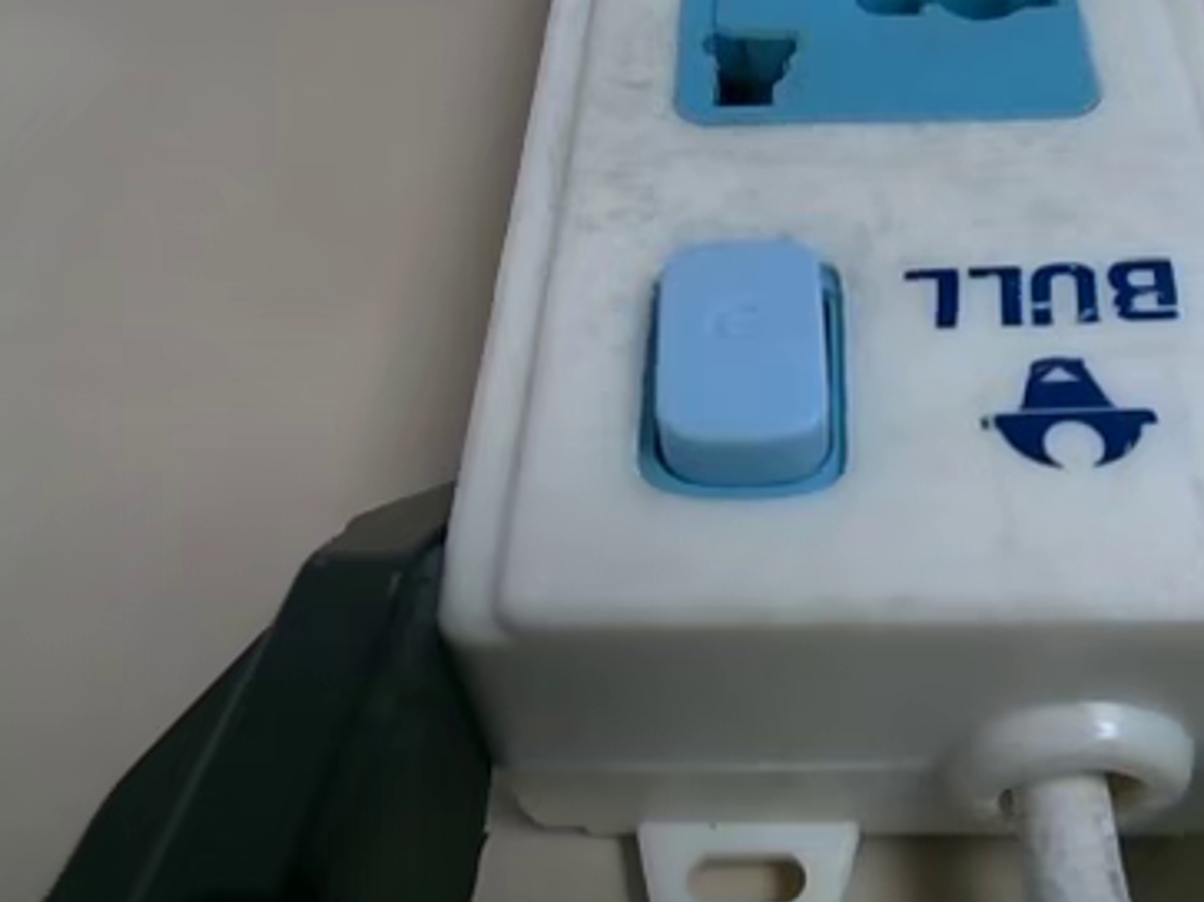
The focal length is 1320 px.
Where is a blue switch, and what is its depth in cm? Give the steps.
Position in the image: (741, 359)
Edge pixels: (651, 370), (833, 362)
Size in the image = √((833 - 651)² + (370 - 362)²) = 182 px
Actual size ≈ 1.1 cm
Depth = focal length · actual size / size in the image = 1320 · 1.1 / 182 = 8.0 cm
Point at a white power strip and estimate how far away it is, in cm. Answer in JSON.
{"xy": [910, 515], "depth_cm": 7.7}
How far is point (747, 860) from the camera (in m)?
0.094
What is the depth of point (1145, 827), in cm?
9.3
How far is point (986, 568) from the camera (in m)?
0.075
